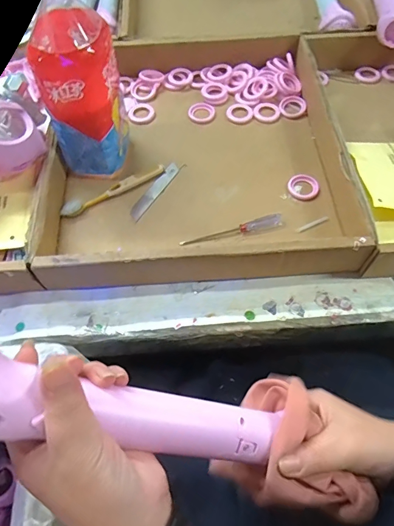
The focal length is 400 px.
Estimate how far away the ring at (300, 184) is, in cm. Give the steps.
Edge pixels: (286, 188), (320, 188)
Actual size across the view ≈ 4.1 cm
Size in the image = 320 - 286 = 34 px
Distance from the camera = focal length × actual size / size in the image = 400 × 4.1 / 34 = 48.2 cm
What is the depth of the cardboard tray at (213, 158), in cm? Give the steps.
Edge pixels: (32, 235), (376, 235)
Actual size across the view ≈ 43.6 cm
Size in the image = 376 - 32 = 344 px
Distance from the camera = focal length × actual size / size in the image = 400 × 43.6 / 344 = 50.7 cm
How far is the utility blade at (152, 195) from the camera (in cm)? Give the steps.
Edge pixels: (176, 165), (131, 218)
Actual size across the view ≈ 8.6 cm
Size in the image = √((176 - 131)² + (218 - 165)²) = 70 px
Distance from the camera = focal length × actual size / size in the image = 400 × 8.6 / 70 = 49.1 cm
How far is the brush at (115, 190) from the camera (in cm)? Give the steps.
Edge pixels: (60, 213), (165, 171)
Actual size across the view ≈ 14.0 cm
Size in the image = √((165 - 60)² + (213 - 171)²) = 113 px
Distance from the camera = focal length × actual size / size in the image = 400 × 14.0 / 113 = 49.6 cm
